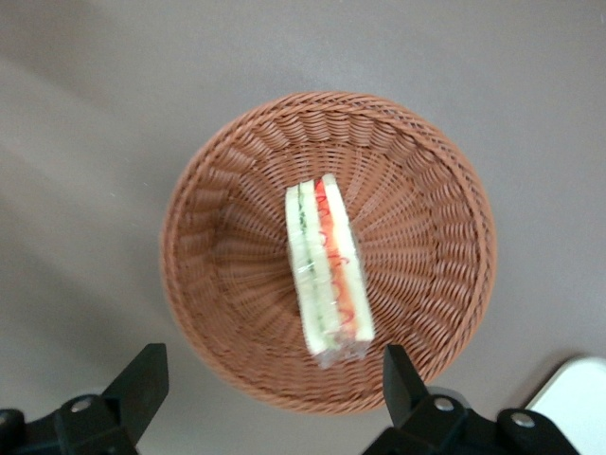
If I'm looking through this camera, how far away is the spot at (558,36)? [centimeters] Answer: 33.2
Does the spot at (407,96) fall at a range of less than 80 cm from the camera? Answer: Yep
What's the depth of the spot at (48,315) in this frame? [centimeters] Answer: 39.4
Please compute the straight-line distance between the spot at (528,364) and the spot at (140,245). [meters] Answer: 0.431
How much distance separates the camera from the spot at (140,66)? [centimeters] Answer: 34.4
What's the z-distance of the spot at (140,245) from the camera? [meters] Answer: 0.377
